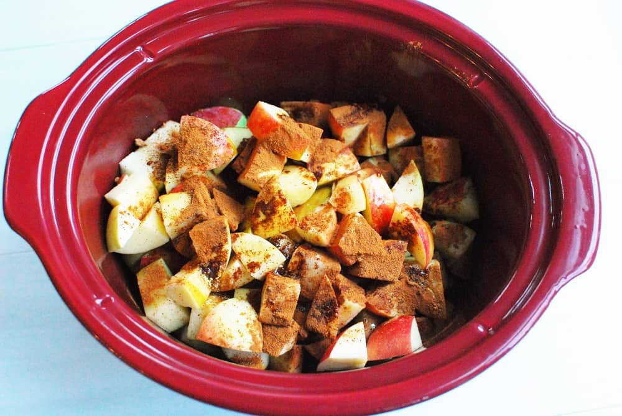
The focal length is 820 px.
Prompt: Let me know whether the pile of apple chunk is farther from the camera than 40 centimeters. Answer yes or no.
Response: Yes.

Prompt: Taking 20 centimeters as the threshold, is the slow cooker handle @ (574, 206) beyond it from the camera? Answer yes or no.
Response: Yes.

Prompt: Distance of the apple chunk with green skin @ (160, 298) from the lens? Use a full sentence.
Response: From the lens, the apple chunk with green skin @ (160, 298) is about 47.3 centimeters away.

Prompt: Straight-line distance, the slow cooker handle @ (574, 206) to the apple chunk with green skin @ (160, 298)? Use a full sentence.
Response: The apple chunk with green skin @ (160, 298) lies at a distance from the slow cooker handle @ (574, 206) of about 24.0 centimeters.

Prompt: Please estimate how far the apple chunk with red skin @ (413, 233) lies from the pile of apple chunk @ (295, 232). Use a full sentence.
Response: Between the apple chunk with red skin @ (413, 233) and the pile of apple chunk @ (295, 232), the distance is 7.1 centimeters.

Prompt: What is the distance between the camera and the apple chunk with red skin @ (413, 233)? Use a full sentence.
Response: The picture puts the apple chunk with red skin @ (413, 233) at a depth of 49.5 centimeters.

